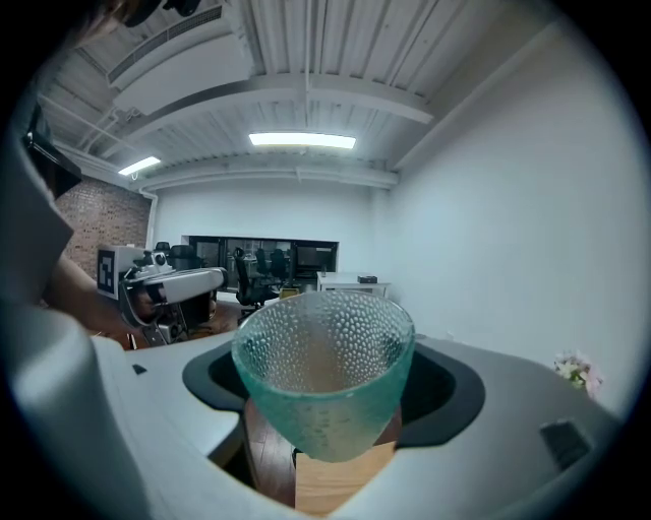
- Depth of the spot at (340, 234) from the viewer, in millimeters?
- Approx. 2732 mm.
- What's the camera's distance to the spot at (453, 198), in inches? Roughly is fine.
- Approx. 43 in.
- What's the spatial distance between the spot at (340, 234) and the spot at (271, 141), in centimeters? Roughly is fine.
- Approx. 180 cm.
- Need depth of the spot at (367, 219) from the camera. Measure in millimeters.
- Approx. 2712 mm.
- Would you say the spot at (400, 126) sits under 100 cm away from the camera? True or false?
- False.
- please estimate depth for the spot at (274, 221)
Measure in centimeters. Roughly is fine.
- Approx. 271 cm.
